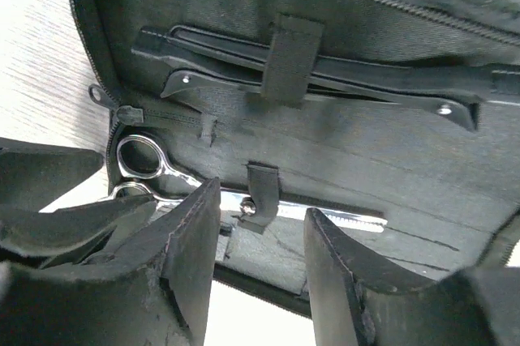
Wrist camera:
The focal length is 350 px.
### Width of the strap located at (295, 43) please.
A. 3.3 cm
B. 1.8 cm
B

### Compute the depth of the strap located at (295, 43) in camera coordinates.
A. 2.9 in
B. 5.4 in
B

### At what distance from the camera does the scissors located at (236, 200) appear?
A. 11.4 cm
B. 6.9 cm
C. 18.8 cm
C

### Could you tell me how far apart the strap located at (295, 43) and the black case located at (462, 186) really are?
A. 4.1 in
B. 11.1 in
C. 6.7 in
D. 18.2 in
A

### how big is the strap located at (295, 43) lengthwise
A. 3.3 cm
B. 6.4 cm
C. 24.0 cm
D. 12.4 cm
A

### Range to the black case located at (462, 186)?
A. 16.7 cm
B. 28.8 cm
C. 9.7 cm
A

